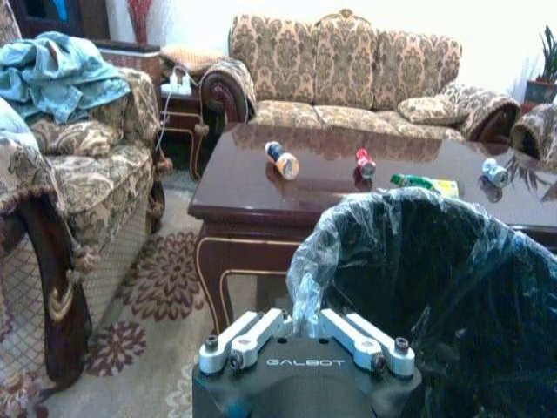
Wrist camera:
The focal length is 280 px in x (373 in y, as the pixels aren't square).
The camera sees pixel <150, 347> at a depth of 111.0 centimeters.
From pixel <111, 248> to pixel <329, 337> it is 125.2 centimeters.
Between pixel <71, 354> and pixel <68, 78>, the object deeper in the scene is pixel <68, 78>.
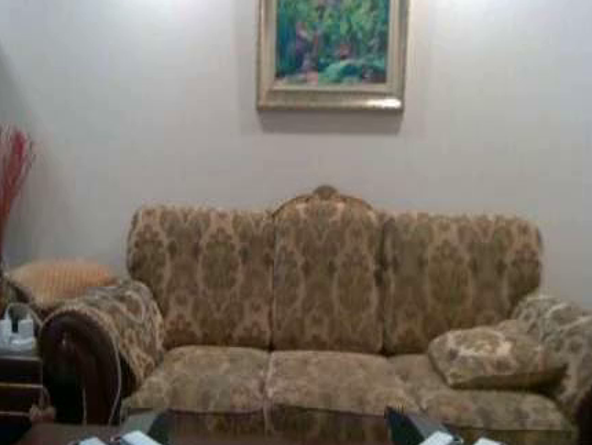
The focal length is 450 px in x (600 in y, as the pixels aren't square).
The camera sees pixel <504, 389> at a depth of 170.3 centimeters.
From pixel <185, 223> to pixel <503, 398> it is 149.2 centimeters.
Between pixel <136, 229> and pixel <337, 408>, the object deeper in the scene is pixel <136, 229>.
